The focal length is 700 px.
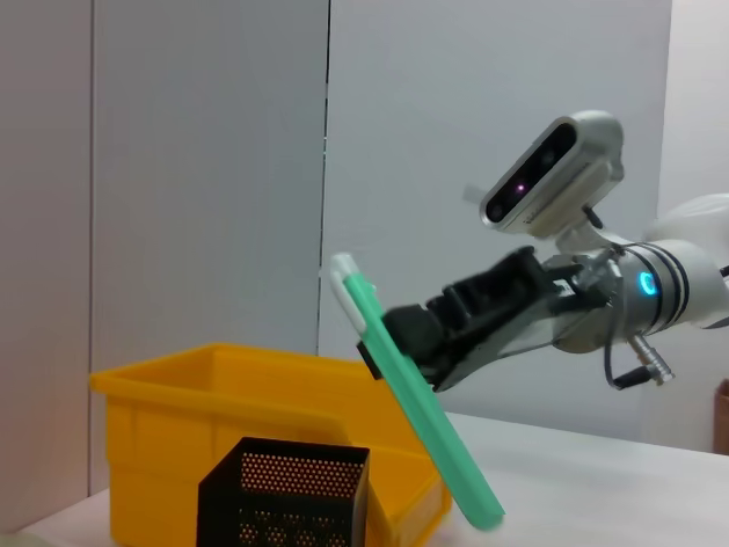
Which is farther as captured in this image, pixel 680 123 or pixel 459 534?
pixel 680 123

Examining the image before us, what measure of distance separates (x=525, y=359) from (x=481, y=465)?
21.1 cm

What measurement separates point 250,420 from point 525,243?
1.686 ft

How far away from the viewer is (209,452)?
43.8 cm

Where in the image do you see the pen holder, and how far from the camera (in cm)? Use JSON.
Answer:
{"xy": [288, 495], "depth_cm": 31.3}

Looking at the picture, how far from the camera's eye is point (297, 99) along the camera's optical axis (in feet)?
2.786

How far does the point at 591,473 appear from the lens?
670mm

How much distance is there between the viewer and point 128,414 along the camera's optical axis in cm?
45.9

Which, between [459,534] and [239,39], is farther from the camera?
[239,39]

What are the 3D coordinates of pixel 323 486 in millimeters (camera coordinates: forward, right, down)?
(383, -22, 115)

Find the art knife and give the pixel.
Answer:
(425, 406)

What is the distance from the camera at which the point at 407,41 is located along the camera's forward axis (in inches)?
34.79

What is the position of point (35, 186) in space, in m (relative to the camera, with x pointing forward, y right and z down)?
(0.497, -0.230, -0.061)

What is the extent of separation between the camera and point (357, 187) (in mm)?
917

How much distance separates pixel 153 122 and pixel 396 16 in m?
0.402

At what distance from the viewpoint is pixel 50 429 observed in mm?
524

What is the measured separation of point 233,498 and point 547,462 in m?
0.455

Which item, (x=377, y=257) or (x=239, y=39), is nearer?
(x=239, y=39)

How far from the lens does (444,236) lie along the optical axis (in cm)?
88.1
